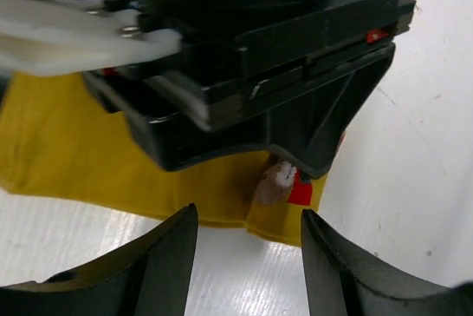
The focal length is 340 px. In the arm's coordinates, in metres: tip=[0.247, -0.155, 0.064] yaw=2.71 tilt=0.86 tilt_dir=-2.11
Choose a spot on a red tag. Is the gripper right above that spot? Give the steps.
Red tag: pixel (302, 189)
Spot straight below the gripper: (241, 202)
Gap right in the picture ~ 0.030 m
Gap up in the picture ~ 0.009 m
Picture right, in the arm's axes = (cos(yaw), sin(yaw)) = (cos(2.71), sin(2.71)) = (-0.908, 0.418)
Picture up, in the arm's axes = (-sin(yaw), cos(yaw)) = (-0.418, -0.908)
Move = gap right * picture right + gap up * picture up = 0.030 * (-0.908, 0.418) + 0.009 * (-0.418, -0.908) = (-0.031, 0.004) m
New position = tip + move = (0.247, -0.155) + (-0.031, 0.004) = (0.216, -0.151) m
Distance to move = sqrt((-0.031)**2 + 0.004**2) = 0.031 m
Lined up (within 0.02 m)? 0.031 >= 0.02, so no
